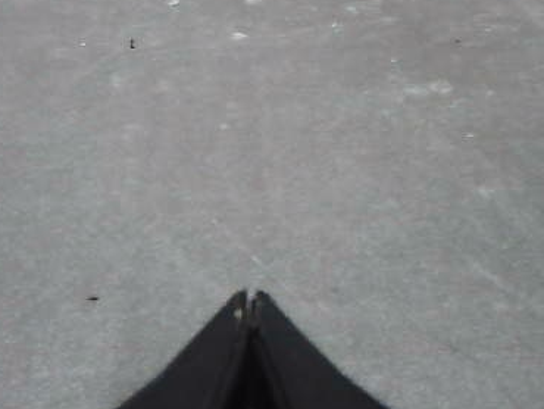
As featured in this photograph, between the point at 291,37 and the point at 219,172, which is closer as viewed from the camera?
the point at 219,172

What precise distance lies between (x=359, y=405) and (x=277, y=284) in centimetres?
19.4

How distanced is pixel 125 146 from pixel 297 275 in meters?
0.131

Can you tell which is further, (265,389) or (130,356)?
(130,356)

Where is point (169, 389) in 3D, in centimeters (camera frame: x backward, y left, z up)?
(-9.3, 1.4, -2.5)

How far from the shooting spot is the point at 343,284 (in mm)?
285

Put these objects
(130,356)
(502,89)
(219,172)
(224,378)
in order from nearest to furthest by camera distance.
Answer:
(224,378) → (130,356) → (219,172) → (502,89)

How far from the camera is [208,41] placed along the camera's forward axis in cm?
46.6

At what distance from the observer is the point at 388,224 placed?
1.041 ft

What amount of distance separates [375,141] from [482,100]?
0.088 meters

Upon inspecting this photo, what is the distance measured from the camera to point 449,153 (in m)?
0.366

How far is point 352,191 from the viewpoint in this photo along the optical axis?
0.336 meters

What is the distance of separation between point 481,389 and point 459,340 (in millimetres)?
22

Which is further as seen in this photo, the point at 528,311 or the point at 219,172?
the point at 219,172

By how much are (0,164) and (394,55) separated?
0.267 meters

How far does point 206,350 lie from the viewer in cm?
10.5

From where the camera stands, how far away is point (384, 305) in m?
0.277

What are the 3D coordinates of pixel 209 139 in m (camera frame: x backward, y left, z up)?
(-0.368, 0.035, 0.036)

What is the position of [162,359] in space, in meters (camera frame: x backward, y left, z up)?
(-0.249, 0.041, -0.058)

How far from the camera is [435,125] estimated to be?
389 mm

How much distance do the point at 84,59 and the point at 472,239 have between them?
27.4cm

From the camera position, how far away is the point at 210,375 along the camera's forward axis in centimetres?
9.6

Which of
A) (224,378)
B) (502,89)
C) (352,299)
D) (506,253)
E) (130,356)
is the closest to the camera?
(224,378)
